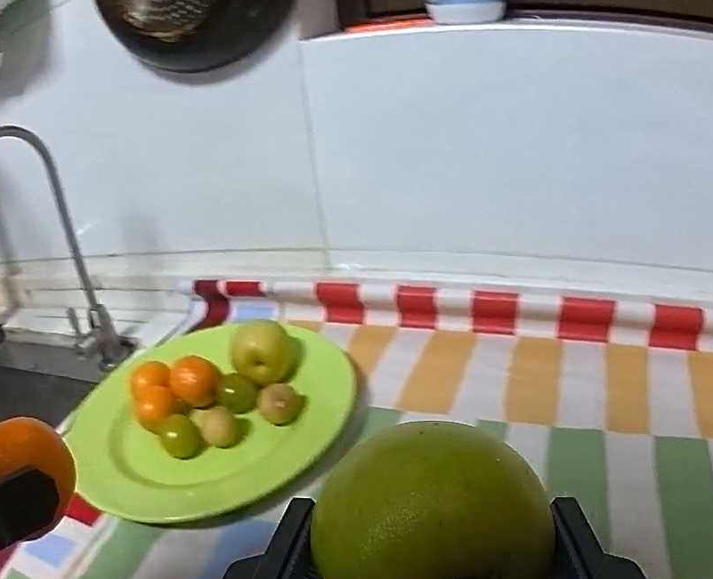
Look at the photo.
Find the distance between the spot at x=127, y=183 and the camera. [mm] Roughly 541 millimeters from the viewpoint.
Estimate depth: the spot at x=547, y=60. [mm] 355 millimeters, roughly.
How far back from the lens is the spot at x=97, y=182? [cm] I'd say 55.5 centimeters.
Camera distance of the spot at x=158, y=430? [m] 0.363 meters from the camera.
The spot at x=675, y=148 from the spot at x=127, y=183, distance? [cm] 51.0 centimeters or so.
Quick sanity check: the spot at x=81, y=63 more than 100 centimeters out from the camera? No.
